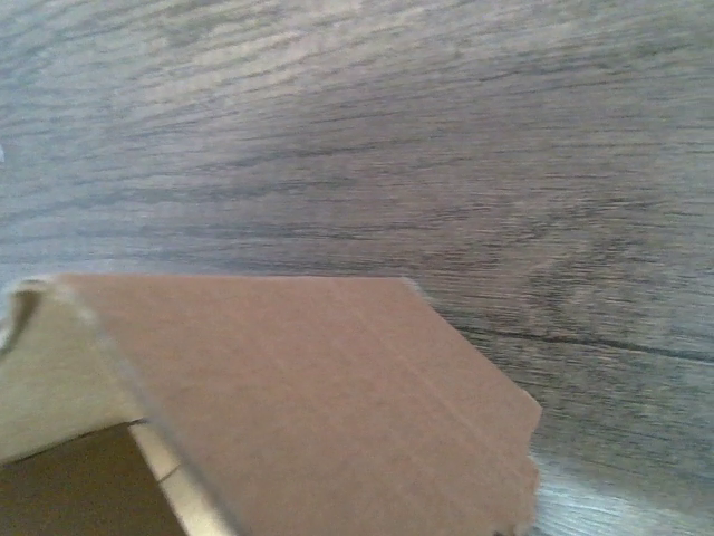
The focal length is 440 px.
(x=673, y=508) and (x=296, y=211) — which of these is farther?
(x=296, y=211)

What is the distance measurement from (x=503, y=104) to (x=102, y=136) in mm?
153

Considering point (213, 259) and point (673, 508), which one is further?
point (213, 259)

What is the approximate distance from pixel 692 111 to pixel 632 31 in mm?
22

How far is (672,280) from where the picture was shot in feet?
0.31

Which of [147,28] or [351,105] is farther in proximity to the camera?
[147,28]

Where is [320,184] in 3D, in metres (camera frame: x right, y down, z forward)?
(-0.010, -0.025, 0.130)

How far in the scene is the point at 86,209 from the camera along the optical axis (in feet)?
0.59

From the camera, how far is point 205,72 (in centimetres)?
14.7

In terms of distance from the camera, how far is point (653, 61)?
0.09 m

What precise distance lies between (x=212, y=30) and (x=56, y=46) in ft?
0.28

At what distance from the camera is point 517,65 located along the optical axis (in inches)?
4.12

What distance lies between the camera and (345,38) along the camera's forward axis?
0.12 meters

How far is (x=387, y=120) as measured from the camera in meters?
0.12

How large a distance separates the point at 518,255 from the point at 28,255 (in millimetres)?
213

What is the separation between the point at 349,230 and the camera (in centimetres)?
12.7

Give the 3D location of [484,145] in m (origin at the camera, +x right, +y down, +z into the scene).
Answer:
(0.033, -0.031, 0.109)
